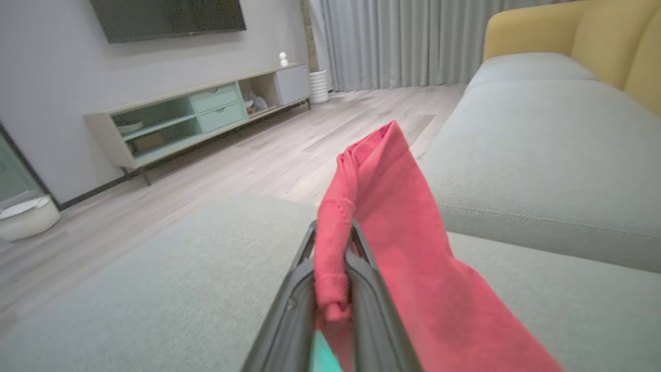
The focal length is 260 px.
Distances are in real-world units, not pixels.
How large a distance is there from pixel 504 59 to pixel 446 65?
56.49 inches

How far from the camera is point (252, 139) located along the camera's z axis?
225.4cm

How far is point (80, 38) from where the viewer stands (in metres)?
1.459

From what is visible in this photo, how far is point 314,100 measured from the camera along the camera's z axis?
314.4 centimetres

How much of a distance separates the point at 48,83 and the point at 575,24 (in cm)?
342.4

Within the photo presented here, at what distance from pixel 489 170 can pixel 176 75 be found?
2.331m

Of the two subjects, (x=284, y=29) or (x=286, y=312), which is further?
(x=284, y=29)

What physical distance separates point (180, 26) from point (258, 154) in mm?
1149

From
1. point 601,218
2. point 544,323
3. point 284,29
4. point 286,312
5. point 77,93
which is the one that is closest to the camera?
point 286,312

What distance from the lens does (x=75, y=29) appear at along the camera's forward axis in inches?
56.12

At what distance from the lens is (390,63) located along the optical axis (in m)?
3.252

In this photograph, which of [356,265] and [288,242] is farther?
[288,242]

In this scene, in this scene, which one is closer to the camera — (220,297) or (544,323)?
(544,323)

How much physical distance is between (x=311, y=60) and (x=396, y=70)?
110.5 centimetres

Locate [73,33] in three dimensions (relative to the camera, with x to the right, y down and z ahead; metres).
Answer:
(-1.552, -1.039, 1.422)

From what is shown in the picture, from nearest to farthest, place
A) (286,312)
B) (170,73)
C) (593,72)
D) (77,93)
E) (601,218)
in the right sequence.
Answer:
(286,312) < (601,218) < (593,72) < (77,93) < (170,73)

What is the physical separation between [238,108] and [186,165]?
63.3 cm

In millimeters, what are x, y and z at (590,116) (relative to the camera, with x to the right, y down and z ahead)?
(650, -226, 607)

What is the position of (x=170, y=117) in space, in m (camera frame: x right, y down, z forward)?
(-1.220, -0.681, 1.909)

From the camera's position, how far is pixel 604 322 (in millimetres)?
194

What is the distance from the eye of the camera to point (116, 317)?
0.940 ft

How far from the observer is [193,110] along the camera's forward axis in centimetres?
183.1

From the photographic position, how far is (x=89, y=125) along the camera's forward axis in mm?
1568
